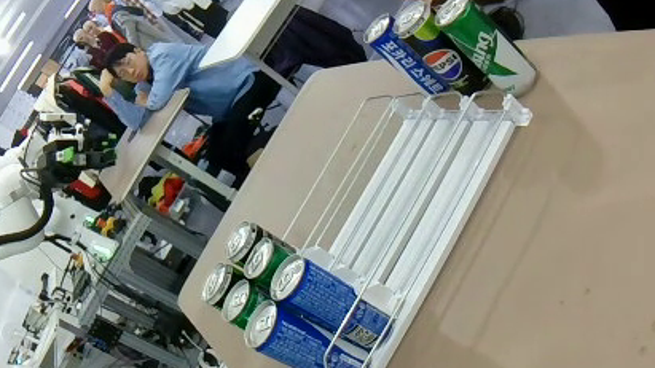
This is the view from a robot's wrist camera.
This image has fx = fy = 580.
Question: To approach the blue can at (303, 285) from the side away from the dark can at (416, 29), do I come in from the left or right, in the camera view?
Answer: left

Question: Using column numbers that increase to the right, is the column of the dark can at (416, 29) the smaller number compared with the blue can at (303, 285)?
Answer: no

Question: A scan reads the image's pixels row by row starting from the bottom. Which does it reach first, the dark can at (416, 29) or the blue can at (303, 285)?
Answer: the blue can

